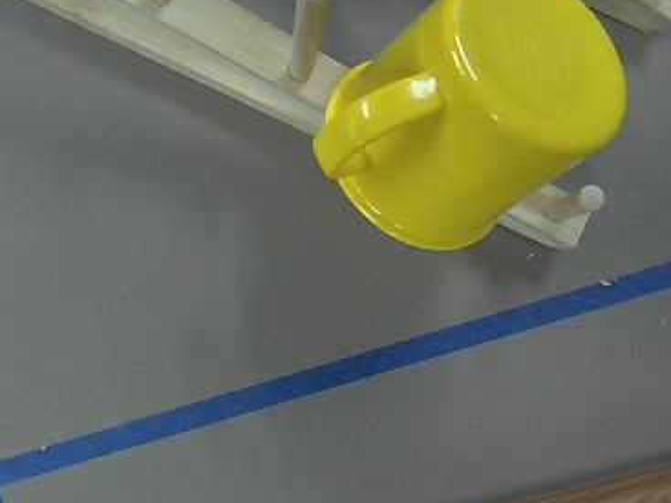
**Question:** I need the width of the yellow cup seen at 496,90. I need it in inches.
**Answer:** 2.4 in

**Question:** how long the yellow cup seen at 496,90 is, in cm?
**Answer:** 9.4 cm

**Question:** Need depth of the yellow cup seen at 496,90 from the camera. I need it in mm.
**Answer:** 240 mm

